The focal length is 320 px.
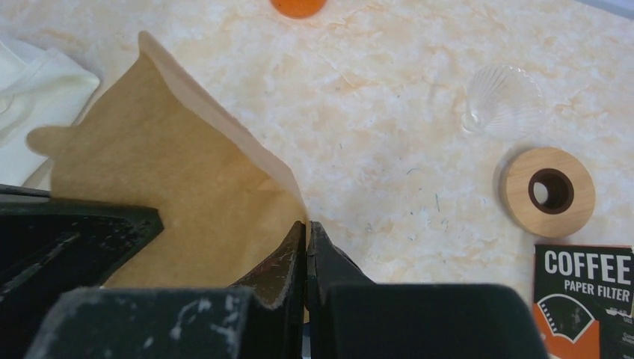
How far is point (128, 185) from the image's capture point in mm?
131

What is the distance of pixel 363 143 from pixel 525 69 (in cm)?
26.9

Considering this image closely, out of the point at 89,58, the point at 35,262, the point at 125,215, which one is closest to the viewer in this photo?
the point at 35,262

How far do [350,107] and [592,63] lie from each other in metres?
0.37

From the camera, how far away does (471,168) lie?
1.475 ft

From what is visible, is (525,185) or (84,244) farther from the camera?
(525,185)

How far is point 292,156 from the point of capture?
44.3 cm

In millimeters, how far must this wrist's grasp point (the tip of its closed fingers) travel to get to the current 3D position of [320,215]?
286

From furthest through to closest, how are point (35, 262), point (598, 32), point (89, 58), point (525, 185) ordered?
point (598, 32) → point (89, 58) → point (525, 185) → point (35, 262)

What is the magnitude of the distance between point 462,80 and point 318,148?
0.766 feet

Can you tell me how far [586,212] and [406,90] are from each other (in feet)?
0.94

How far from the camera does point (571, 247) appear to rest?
37.7 cm

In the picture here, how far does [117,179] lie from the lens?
0.419 ft

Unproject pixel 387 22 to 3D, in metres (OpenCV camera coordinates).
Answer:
(0.105, -0.236, 0.477)

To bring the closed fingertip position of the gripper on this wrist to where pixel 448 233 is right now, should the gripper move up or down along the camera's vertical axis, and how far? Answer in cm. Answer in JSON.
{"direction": "down", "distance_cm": 5.0}

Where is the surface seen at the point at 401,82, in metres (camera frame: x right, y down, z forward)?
(0.122, -0.143, 0.465)

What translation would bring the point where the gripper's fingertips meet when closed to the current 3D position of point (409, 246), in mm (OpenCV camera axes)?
(127, 66, 283)

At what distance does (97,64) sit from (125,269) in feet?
1.44

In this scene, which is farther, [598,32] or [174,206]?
[598,32]

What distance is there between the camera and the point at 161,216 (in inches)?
5.70

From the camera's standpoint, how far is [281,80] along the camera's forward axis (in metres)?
0.46

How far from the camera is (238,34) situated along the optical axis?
46.7cm

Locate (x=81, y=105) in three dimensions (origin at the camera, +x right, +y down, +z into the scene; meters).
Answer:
(-0.321, -0.103, 0.436)

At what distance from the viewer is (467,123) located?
459 millimetres

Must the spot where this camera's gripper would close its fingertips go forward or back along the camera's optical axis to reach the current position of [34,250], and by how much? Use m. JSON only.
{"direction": "back", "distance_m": 0.042}

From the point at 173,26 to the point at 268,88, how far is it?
169 millimetres

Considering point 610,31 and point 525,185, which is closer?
point 525,185
